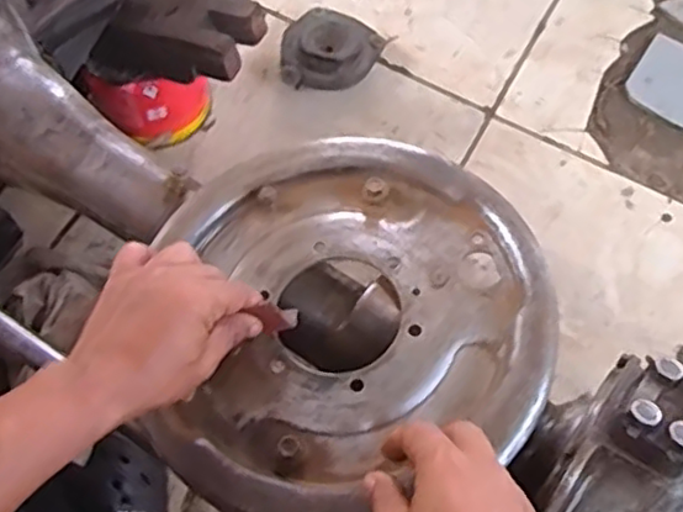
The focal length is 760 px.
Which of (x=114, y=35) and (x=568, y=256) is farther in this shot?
(x=568, y=256)

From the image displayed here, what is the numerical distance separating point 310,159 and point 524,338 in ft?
0.719

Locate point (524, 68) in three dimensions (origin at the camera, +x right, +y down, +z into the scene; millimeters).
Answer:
(264, -270, 1096)

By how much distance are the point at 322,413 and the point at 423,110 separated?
64.1 cm

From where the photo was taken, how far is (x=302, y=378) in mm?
522

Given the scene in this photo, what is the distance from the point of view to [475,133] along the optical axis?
104.3cm

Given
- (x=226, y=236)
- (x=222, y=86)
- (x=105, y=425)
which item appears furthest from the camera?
(x=222, y=86)

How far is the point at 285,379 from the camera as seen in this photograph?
52.3cm

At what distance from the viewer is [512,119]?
106.1cm

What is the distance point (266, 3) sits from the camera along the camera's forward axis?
1.123 m

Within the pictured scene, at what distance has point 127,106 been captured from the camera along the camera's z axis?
3.046ft

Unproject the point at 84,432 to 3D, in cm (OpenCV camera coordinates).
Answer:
(-14.3, 9.8, 41.7)

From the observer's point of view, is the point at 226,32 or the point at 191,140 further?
the point at 191,140

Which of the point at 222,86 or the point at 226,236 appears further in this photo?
the point at 222,86

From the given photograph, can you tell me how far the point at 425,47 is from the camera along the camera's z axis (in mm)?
1103

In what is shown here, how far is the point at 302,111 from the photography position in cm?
103.8

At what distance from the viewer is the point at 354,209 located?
0.597 metres

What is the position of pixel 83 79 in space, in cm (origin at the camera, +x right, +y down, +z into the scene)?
(-30.1, -20.5, 88.4)

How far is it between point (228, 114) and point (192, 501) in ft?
1.658

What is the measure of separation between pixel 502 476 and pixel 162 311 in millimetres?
217

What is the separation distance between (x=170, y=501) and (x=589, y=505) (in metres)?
0.491

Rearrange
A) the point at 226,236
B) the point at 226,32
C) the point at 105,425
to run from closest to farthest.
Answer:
the point at 105,425 < the point at 226,236 < the point at 226,32

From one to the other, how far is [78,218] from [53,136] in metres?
0.355
